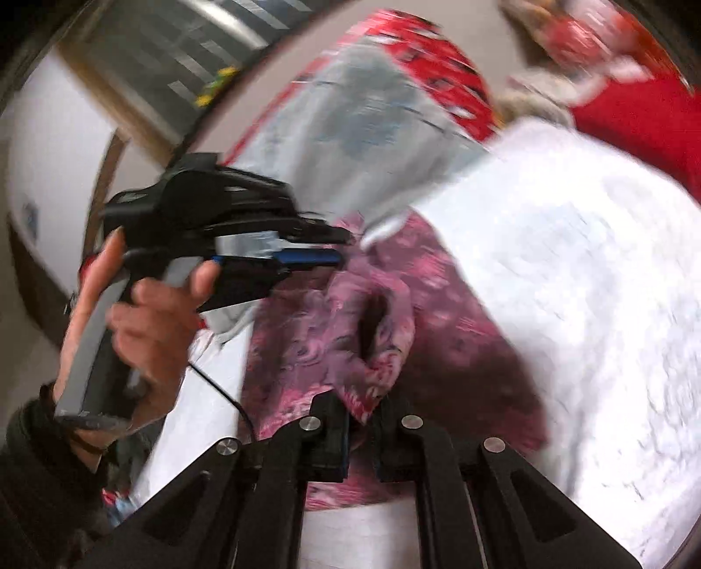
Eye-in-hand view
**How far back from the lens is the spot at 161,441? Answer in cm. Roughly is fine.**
Approximately 46 cm.

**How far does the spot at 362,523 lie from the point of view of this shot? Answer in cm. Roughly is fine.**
Somewhere near 12 cm.

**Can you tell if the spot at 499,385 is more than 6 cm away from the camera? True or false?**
True

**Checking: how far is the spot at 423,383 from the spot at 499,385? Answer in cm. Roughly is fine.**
Looks like 5 cm.

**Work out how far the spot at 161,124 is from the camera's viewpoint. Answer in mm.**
Maybe 651 mm.

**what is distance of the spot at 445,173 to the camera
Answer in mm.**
329 mm, roughly.

